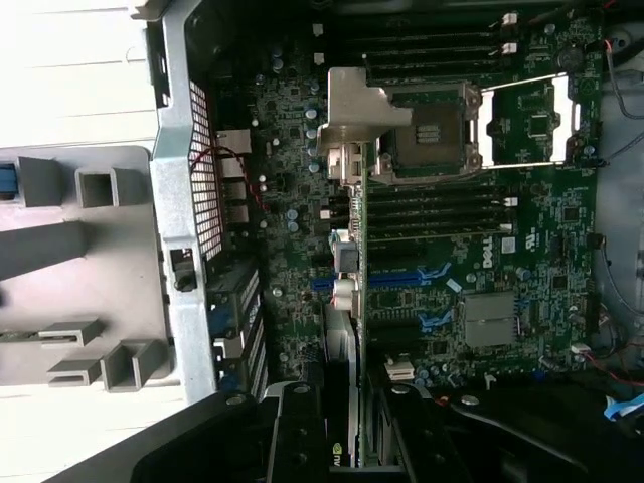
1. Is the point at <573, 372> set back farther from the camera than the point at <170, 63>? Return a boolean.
true
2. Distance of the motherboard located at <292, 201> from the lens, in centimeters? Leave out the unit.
32
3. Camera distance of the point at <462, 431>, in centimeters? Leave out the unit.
10
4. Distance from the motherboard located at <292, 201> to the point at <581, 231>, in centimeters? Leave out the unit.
25
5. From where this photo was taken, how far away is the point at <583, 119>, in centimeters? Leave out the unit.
32
